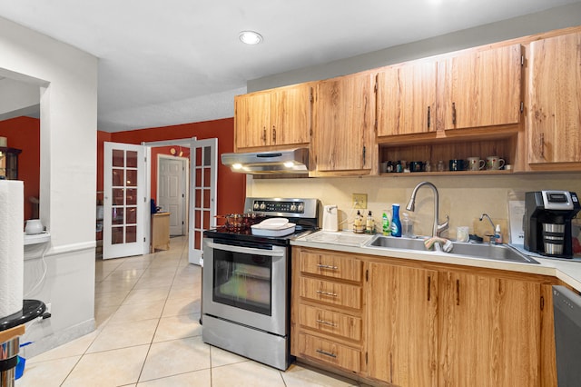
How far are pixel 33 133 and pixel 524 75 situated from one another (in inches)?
249

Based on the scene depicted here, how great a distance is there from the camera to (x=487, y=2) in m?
1.73

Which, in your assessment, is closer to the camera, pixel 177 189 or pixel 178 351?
pixel 178 351

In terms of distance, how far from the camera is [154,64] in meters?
2.64

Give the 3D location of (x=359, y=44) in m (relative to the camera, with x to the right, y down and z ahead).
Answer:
(0.56, -1.22, 2.25)

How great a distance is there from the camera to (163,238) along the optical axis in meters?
5.40

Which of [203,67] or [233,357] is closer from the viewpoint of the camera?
[233,357]

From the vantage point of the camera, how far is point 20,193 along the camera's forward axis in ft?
2.25

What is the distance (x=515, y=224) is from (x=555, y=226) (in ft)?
1.14

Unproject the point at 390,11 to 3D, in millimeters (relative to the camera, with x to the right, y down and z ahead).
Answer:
(671, -1217, 1822)

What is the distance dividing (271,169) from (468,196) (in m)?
1.59

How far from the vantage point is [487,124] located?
1.72m

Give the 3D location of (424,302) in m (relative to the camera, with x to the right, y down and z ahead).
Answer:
(0.78, 0.63, 1.58)

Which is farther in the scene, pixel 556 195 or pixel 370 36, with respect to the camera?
pixel 370 36

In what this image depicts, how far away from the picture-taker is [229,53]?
2.39m

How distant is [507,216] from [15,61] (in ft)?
12.1

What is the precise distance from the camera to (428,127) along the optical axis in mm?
1892

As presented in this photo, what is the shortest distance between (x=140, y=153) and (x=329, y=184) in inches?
159

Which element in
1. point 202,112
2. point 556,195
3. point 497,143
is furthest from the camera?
point 202,112

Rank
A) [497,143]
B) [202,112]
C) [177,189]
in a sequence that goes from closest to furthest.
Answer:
[497,143] < [202,112] < [177,189]

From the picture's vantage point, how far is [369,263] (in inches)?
68.0

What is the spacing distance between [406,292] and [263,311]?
100cm

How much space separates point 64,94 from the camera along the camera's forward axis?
2217 millimetres
